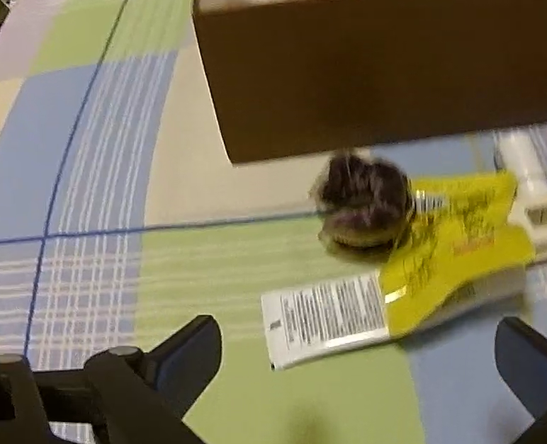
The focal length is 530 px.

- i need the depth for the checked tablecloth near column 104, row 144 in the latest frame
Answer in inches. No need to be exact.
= 15
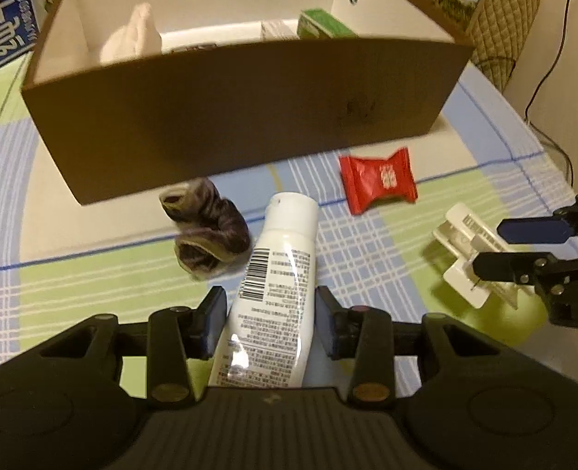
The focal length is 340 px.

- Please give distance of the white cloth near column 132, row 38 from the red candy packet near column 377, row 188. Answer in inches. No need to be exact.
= 10
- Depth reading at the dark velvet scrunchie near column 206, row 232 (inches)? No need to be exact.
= 8
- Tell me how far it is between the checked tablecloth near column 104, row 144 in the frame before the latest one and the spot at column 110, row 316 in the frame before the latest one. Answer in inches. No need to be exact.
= 5
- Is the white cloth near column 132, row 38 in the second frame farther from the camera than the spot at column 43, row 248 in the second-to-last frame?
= no
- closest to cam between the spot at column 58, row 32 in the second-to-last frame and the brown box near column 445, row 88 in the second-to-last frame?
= brown box near column 445, row 88 in the second-to-last frame
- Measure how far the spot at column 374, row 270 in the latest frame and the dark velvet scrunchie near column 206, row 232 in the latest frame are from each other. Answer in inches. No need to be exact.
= 5
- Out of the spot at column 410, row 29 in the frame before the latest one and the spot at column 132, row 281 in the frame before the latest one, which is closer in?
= spot at column 410, row 29 in the frame before the latest one
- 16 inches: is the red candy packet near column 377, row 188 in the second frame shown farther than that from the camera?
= no
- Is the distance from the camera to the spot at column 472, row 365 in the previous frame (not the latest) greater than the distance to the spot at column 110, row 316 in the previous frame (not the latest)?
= no
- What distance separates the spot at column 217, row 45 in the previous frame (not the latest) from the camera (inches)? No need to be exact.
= 10
